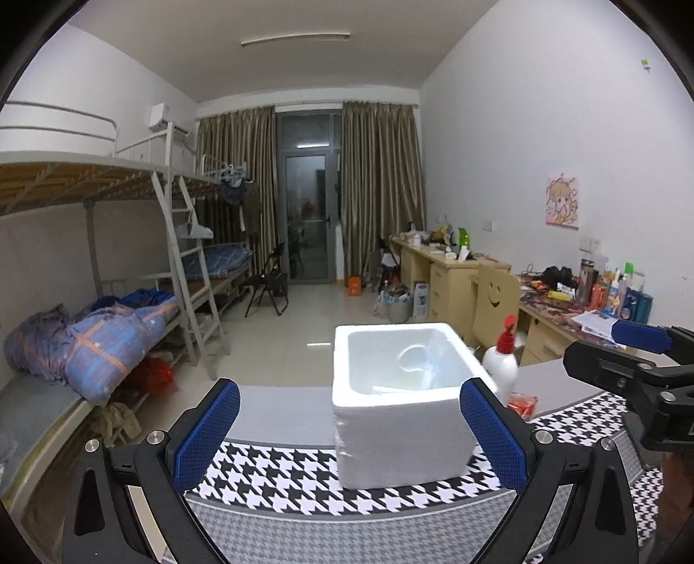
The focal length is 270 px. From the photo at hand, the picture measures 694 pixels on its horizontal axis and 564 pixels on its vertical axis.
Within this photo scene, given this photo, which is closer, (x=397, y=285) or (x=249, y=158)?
(x=397, y=285)

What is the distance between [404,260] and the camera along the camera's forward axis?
2.912m

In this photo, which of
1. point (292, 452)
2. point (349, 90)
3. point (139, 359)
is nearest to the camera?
point (292, 452)

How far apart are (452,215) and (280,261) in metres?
2.508

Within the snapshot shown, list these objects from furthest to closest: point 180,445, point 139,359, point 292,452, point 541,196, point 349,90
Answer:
point 349,90 → point 541,196 → point 139,359 → point 292,452 → point 180,445

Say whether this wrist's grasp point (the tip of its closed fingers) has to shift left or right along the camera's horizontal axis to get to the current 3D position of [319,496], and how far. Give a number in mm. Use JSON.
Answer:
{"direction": "left", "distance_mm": 37}

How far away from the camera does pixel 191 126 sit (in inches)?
111.73

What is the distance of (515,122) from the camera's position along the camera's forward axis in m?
1.376

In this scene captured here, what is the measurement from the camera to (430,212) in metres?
3.418

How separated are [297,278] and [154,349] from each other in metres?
2.538

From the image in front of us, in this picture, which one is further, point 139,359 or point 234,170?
point 234,170

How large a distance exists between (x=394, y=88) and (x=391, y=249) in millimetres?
2564

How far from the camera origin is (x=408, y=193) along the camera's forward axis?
139.86 inches

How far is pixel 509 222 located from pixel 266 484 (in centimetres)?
217.8

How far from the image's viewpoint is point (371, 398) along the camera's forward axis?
0.793 ft

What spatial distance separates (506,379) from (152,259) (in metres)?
3.295

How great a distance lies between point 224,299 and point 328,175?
2238 mm

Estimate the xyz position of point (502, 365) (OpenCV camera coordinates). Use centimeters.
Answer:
(21.7, 8.9, 32.5)

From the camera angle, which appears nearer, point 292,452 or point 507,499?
point 507,499

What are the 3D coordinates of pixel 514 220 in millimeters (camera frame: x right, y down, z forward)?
(1263, -625, 1688)

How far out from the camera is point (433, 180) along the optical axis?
3178mm

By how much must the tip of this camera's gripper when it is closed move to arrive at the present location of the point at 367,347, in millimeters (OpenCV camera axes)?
(28, 33, 260)

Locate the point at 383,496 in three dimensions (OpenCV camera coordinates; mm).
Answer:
(44, 250, 275)

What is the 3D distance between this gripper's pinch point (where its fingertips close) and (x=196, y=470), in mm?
85

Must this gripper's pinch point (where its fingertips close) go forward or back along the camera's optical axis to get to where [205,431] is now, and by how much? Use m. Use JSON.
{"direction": "back", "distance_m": 0.054}

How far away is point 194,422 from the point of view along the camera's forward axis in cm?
7.4

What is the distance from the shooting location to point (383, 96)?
3.065 metres
